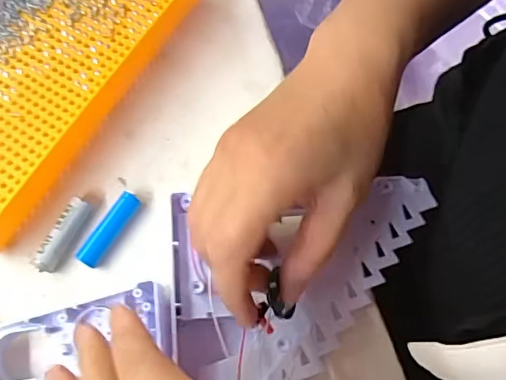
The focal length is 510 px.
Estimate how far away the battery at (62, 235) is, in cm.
32.0
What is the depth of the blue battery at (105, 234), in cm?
32.1
